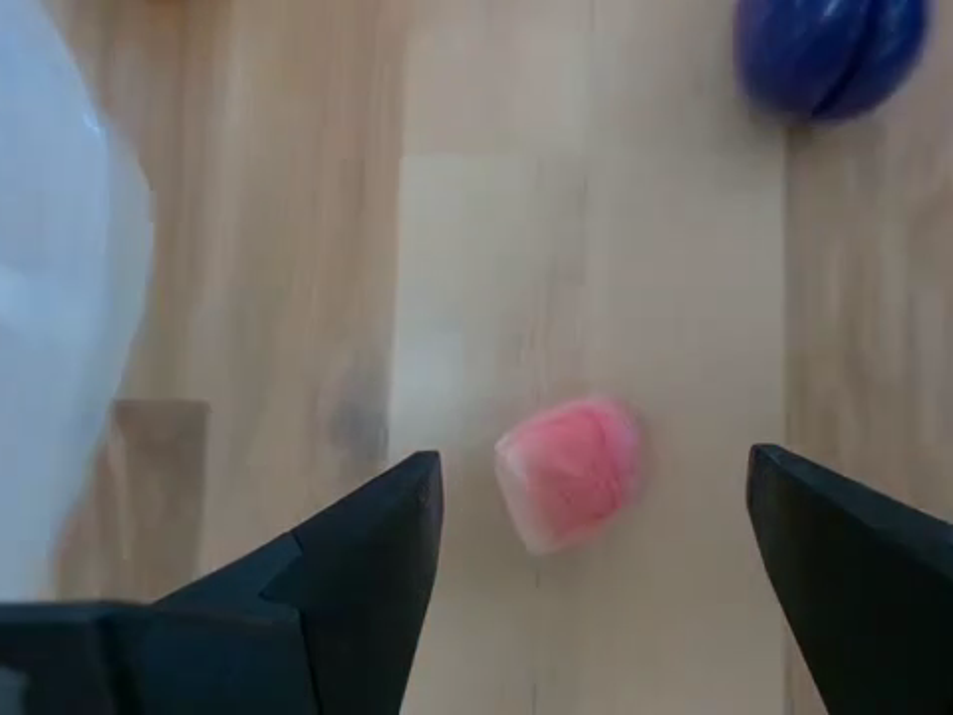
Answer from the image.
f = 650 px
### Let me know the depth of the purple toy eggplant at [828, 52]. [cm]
11.6 centimeters from the camera.

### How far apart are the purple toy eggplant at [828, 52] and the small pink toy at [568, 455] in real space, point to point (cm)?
Looks like 9.0 centimeters.

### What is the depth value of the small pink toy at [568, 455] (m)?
0.131 meters.

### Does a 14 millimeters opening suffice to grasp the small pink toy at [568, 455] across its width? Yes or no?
No.

